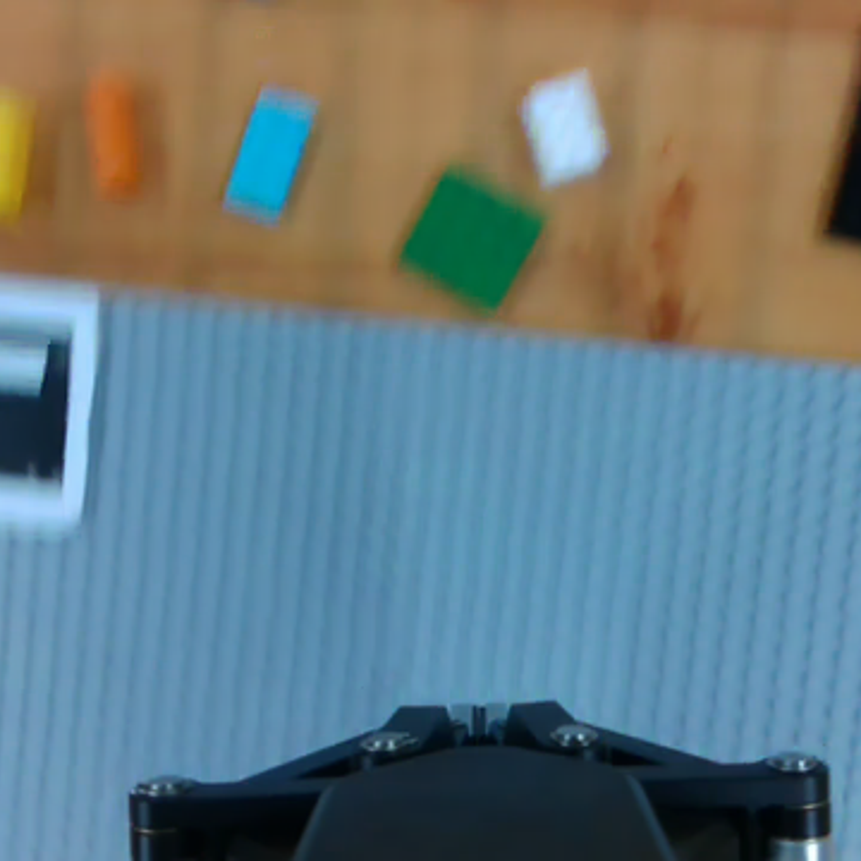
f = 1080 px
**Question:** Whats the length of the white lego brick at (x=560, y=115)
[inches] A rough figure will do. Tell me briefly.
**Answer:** Best guess, 1 inch.

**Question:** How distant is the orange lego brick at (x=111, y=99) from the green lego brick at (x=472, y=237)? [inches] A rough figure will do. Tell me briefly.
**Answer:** Close to 4 inches.

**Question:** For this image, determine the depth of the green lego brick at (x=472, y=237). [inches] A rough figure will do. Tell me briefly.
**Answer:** About 12 inches.

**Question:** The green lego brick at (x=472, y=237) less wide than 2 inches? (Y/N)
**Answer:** Y

